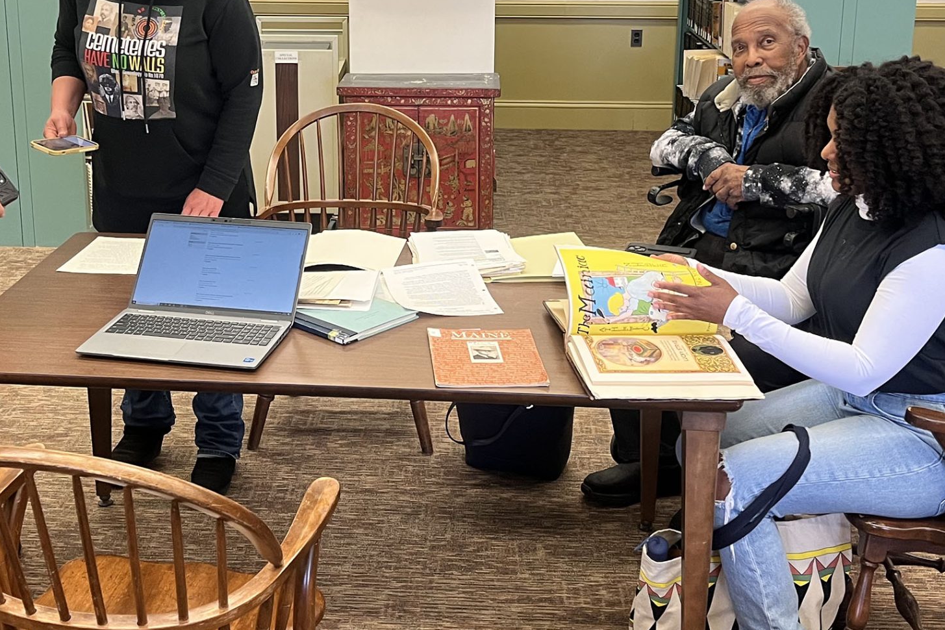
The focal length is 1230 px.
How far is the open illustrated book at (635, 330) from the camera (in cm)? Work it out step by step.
Edges: (558, 250), (762, 397)
Physical span ≈ 43.9 cm
Span in the image = sqrt((762 - 558)^2 + (397 - 250)^2) = 251 px
Depth = focal length * physical span / span in the image = 1230 * 43.9 / 251 = 215.1 cm
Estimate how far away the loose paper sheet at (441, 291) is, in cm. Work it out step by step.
Edges: (381, 272), (502, 312)
Physical span ≈ 25.1 cm
Span in the image = sqrt((502 - 381)^2 + (312 - 272)^2) = 127 px
Depth = focal length * physical span / span in the image = 1230 * 25.1 / 127 = 243.1 cm
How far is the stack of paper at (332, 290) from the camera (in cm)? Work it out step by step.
Edges: (298, 290), (375, 290)
Physical span ≈ 14.9 cm
Span in the image = 375 - 298 = 77 px
Depth = focal length * physical span / span in the image = 1230 * 14.9 / 77 = 238.0 cm
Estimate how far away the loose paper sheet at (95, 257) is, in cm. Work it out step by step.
Edges: (58, 267), (137, 270)
Physical span ≈ 16.9 cm
Span in the image = sqrt((137 - 58)^2 + (270 - 267)^2) = 79 px
Depth = focal length * physical span / span in the image = 1230 * 16.9 / 79 = 263.1 cm
